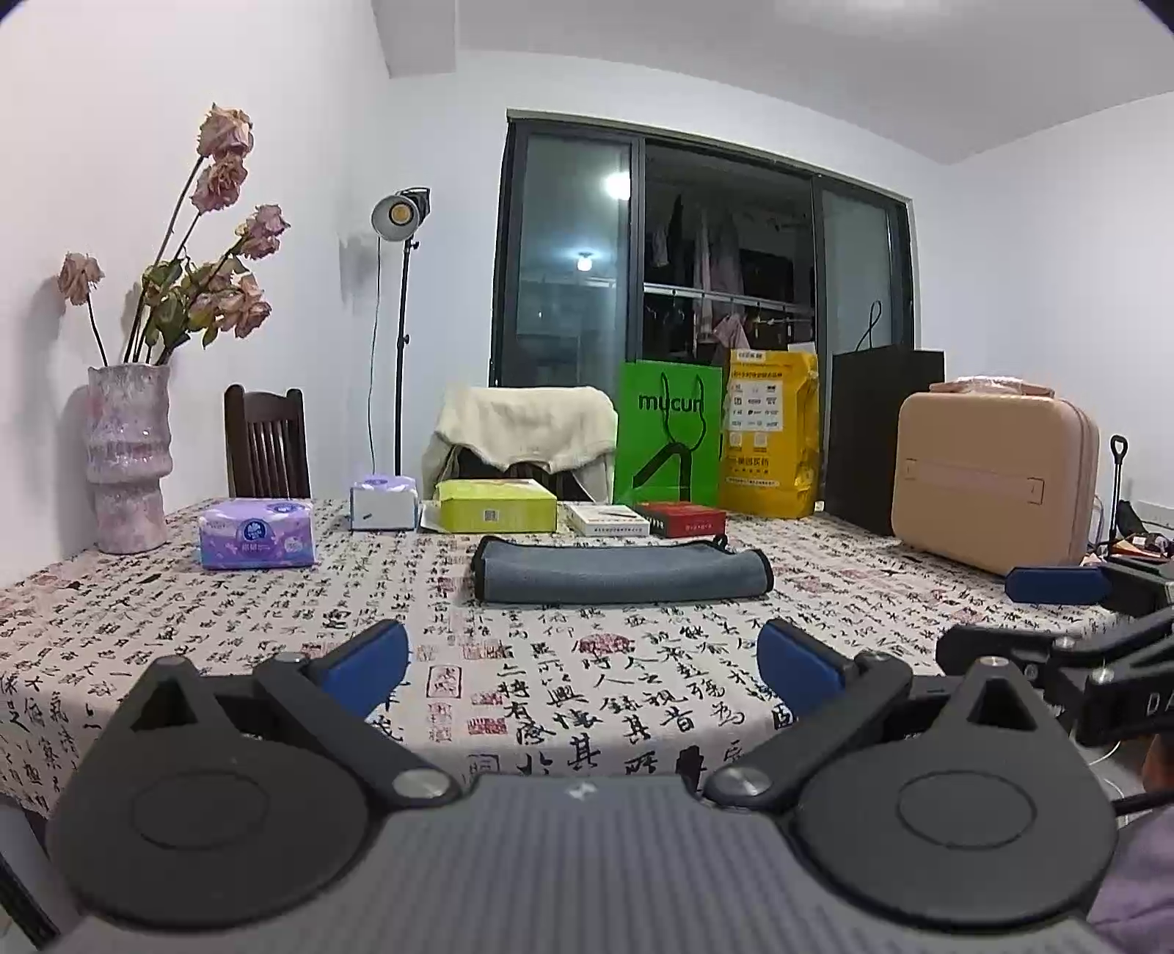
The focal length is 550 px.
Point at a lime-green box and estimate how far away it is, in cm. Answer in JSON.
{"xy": [470, 505], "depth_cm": 77.1}
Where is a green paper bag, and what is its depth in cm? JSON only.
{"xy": [670, 405], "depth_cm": 94.2}
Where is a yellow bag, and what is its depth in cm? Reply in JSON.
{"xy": [772, 392], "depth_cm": 95.1}
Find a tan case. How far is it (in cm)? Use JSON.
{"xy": [996, 475], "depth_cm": 55.3}
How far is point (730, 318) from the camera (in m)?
3.223
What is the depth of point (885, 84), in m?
2.062
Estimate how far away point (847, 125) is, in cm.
242.5
